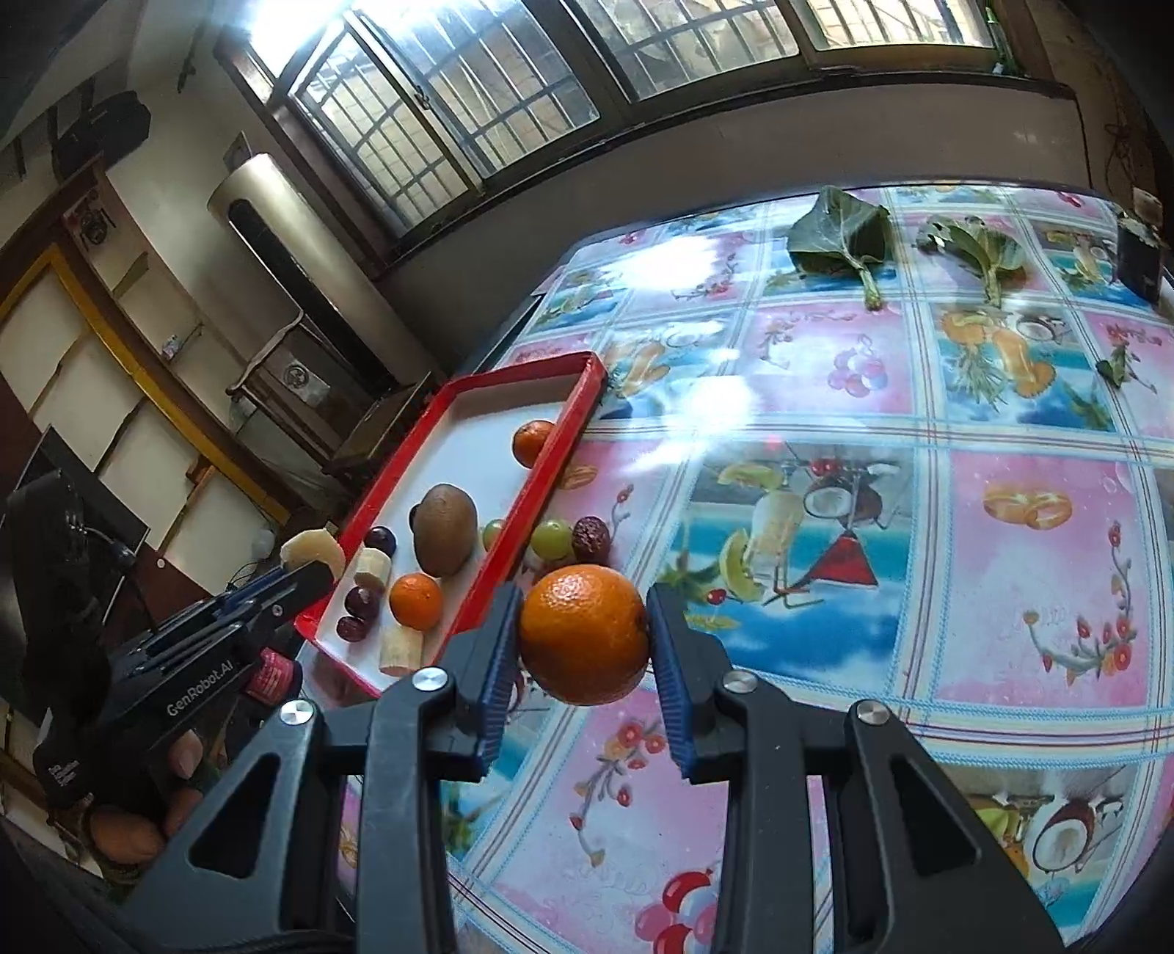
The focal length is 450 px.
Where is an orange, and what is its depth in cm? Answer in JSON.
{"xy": [580, 627], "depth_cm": 10.3}
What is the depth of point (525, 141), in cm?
127.2
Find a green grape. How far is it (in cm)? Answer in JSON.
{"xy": [552, 534], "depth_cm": 25.2}
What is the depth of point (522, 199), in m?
1.246
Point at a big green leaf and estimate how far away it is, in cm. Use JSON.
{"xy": [841, 233], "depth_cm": 31.2}
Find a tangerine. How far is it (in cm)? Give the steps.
Location: (532, 435)
Edges: (518, 461), (539, 420)
Apparent span = sqrt((539 - 518)**2 + (461 - 420)**2) = 46 px
Real span ~ 3.1 cm
Distance = focal length * real span / apparent span = 450 * 3.1 / 46 = 30.3 cm
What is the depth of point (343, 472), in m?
1.412
